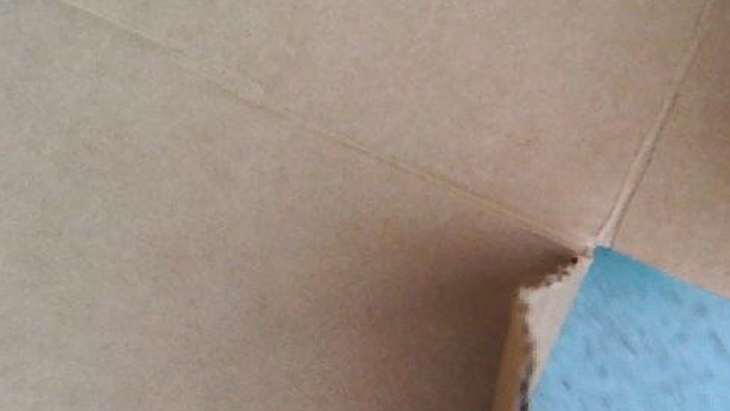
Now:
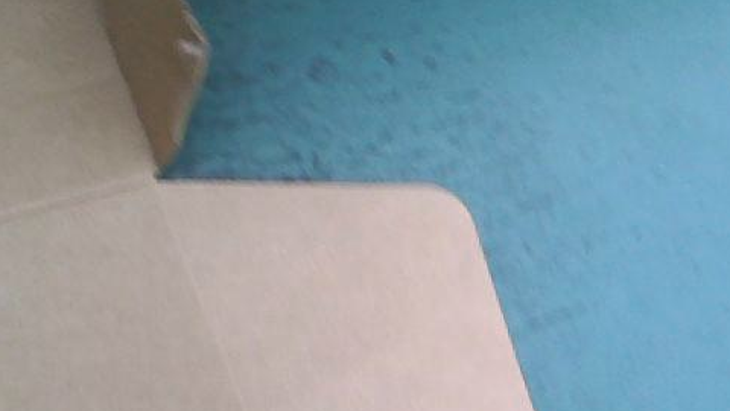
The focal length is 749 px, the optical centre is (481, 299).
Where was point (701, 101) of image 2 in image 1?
out of view
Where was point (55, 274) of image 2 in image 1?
[294, 252]
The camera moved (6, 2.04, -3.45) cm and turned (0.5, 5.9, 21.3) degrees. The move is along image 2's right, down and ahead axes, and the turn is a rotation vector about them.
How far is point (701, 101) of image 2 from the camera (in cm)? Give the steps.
In image 1: out of view, so can't triangulate
Depth ≈ 31.4 cm
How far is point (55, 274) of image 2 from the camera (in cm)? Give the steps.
In image 1: (294, 252)
Lens distortion: small
With the camera's turn undone = (294, 252) rotated by (-0.5, -5.9, -21.3) degrees = (208, 345)
Shift in x = 208 − 55 = 153 px
Pixels from centre = 208 − 481 = -273 px
Depth = (focal length × move right − pixels from centre × move ahead) ÷ shift = (749 × 6 − (-273) × (-3.45)) ÷ 153 = (4494 − 941.85) ÷ 153 = 3552.15 ÷ 153 = 23.2 cm
